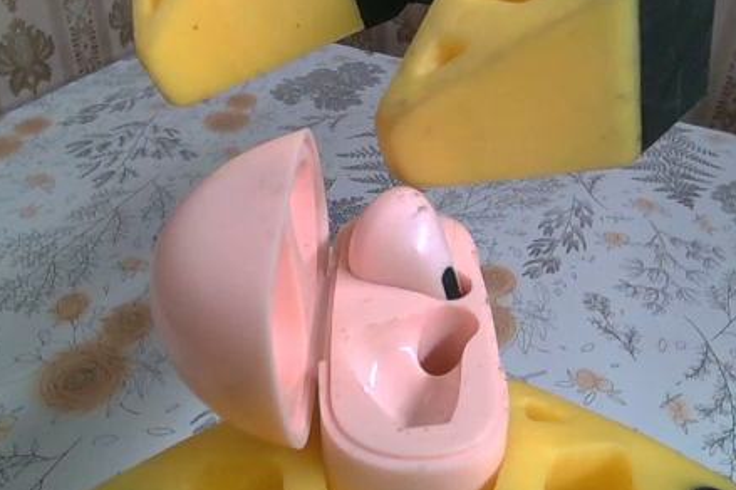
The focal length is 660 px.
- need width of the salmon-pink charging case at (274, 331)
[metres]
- I'd estimate 0.044 metres.
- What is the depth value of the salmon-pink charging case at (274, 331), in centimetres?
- Depth: 5.9 centimetres.
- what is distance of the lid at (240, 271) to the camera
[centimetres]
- Roughly 6.1 centimetres from the viewpoint.
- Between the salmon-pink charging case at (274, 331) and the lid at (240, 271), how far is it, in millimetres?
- My estimate is 7 millimetres.
